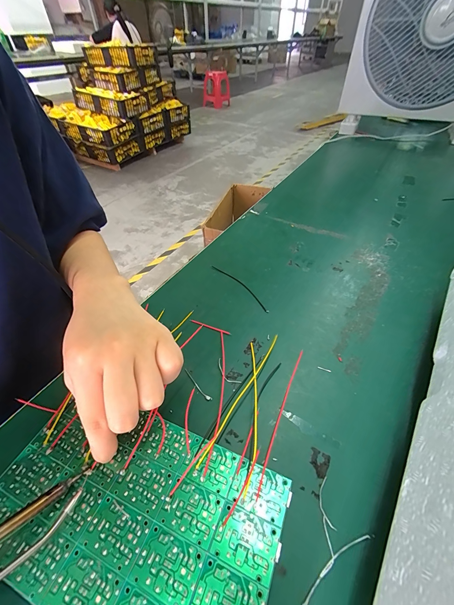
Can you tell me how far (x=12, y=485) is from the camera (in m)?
0.164

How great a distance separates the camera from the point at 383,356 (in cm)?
23.9

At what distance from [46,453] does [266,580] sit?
0.157 metres

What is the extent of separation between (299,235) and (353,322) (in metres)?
0.171

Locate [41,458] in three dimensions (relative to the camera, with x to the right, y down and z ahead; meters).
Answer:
(-0.126, 0.106, 0.175)

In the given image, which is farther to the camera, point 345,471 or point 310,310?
point 310,310

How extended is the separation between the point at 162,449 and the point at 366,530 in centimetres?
13.7

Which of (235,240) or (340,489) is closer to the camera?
(340,489)

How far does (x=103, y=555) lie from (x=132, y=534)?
16 millimetres

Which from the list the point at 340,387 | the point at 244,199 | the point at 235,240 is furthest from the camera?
the point at 244,199

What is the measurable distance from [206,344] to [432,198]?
1.654 feet

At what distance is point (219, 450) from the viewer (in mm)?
176

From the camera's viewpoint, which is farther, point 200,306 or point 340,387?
point 200,306

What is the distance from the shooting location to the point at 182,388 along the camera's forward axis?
225mm

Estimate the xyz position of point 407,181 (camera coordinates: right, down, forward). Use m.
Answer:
(0.371, -0.249, 0.528)

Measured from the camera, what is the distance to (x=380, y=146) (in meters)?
0.746

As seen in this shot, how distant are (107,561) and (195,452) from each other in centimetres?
6.8

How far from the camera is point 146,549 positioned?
0.143 m

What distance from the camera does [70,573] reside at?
0.137 meters

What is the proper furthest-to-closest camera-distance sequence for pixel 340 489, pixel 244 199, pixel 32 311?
pixel 244 199, pixel 32 311, pixel 340 489

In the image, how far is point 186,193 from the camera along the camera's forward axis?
7.725 feet

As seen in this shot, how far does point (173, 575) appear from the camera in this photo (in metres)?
0.136

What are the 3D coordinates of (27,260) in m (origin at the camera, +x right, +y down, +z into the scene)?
(-0.177, -0.037, 0.227)
